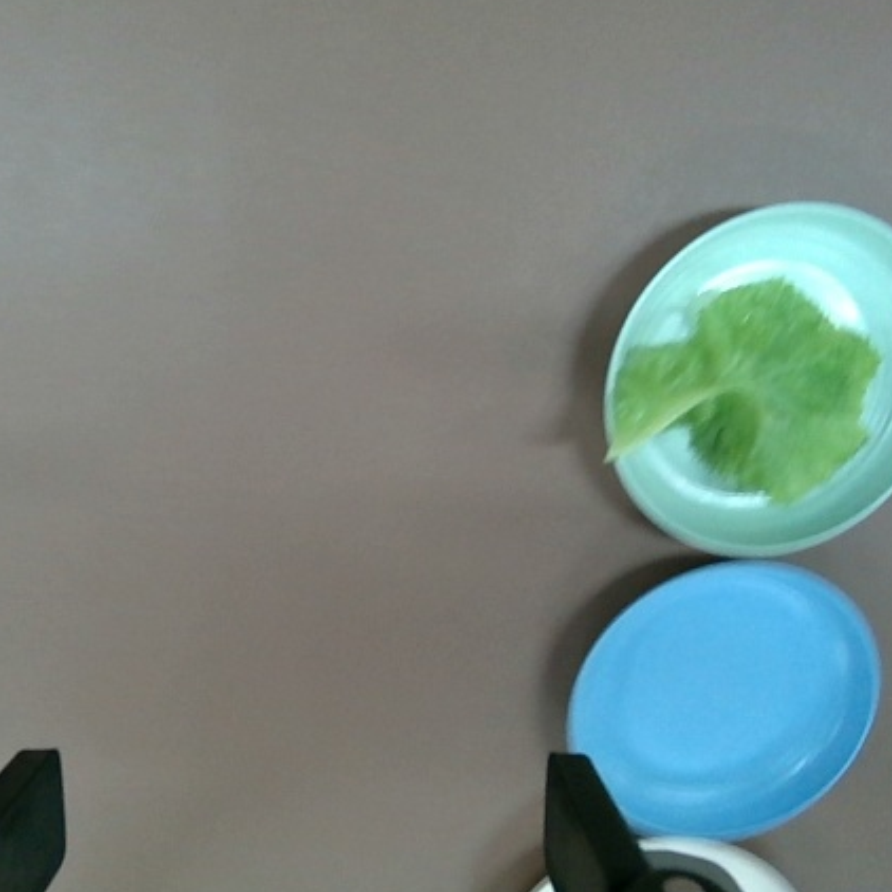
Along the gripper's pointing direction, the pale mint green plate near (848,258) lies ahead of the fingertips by 30.6 cm.
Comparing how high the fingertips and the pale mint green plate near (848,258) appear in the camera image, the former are lower.
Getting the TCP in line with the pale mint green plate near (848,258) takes 28.6 cm right and 16.5 cm up.
